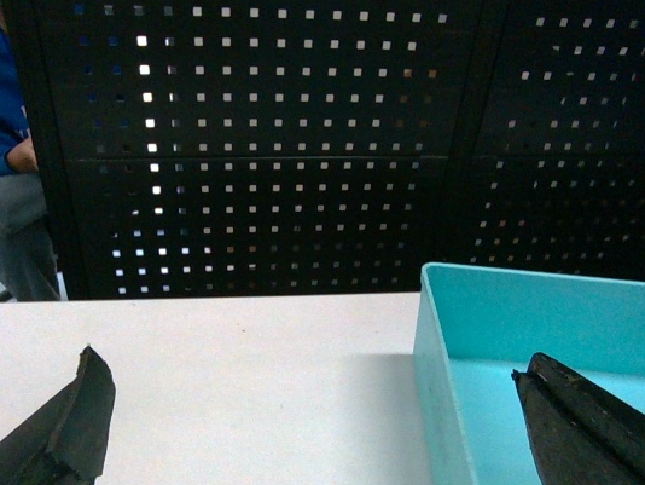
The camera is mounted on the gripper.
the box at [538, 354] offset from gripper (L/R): right 0.046 m
